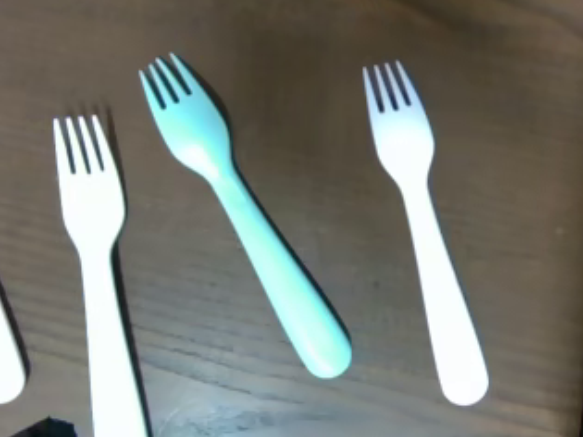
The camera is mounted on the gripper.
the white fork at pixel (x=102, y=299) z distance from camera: 271 millimetres
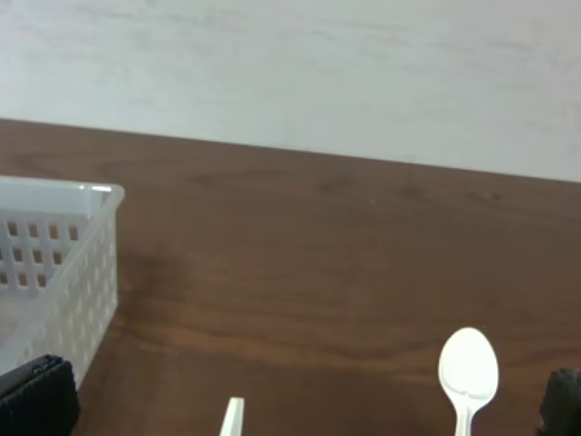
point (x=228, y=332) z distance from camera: 349 millimetres
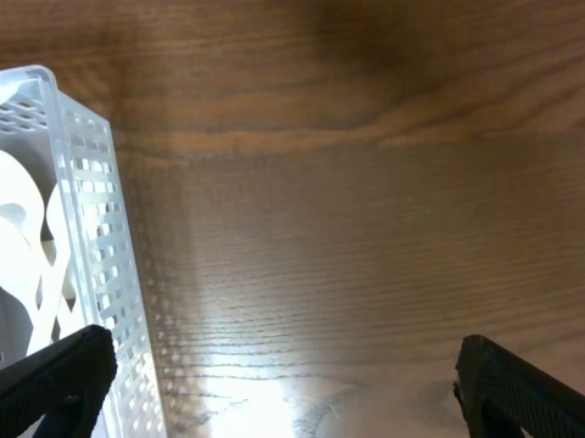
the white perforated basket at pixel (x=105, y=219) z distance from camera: 243 millimetres
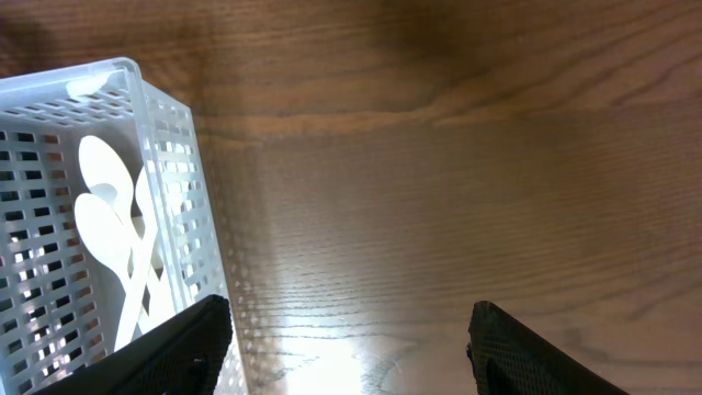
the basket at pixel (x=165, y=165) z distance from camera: 214 millimetres
